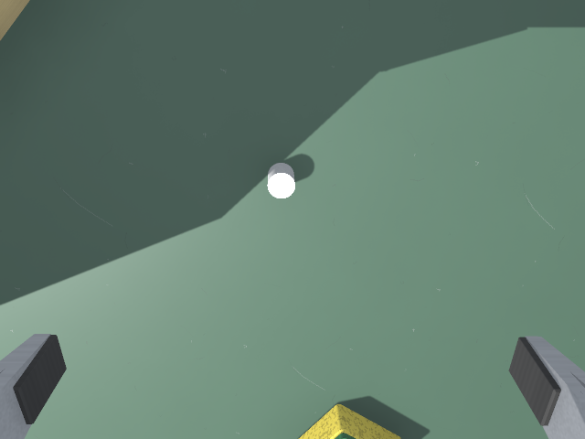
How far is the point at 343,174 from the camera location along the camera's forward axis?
253 millimetres

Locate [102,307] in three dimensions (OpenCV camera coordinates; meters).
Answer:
(-0.122, 0.057, 0.288)

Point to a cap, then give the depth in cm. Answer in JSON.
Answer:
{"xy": [281, 180], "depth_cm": 23.6}

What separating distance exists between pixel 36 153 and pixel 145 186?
5.9cm

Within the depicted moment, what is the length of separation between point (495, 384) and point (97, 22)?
0.347m

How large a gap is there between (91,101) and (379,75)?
149 mm

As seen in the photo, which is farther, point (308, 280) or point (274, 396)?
point (274, 396)

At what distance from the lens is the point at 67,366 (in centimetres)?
30.8

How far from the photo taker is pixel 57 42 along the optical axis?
218mm

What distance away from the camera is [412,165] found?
0.253m

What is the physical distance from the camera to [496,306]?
11.76 inches

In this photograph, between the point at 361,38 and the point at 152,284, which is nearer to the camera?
the point at 361,38

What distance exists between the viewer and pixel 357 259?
0.913ft

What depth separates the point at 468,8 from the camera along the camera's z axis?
8.57 inches

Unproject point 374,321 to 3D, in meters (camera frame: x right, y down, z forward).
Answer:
(0.055, 0.069, 0.300)

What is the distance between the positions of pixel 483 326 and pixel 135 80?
0.266 meters

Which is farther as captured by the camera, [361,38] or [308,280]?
[308,280]

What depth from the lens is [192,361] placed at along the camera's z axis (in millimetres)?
310
